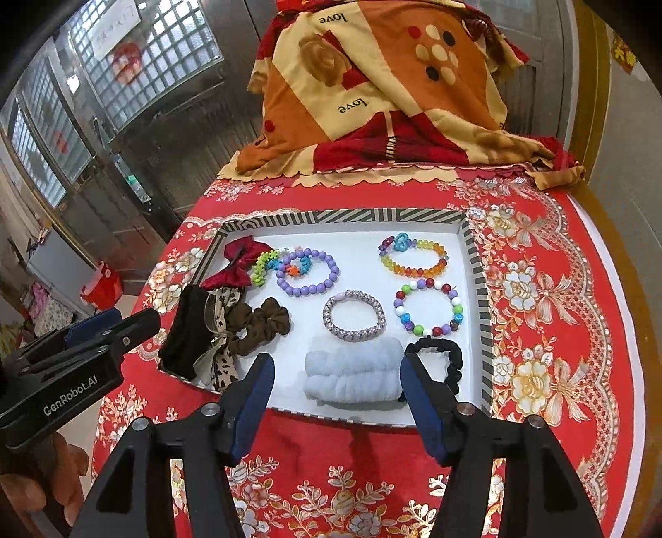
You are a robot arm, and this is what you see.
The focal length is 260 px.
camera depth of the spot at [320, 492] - 6.8 inches.
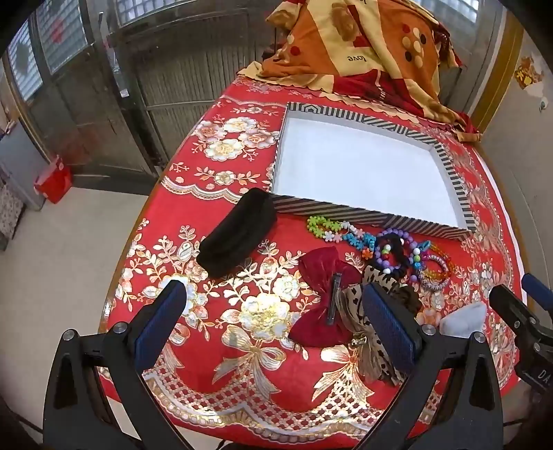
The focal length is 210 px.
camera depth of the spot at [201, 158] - 12.5 inches.
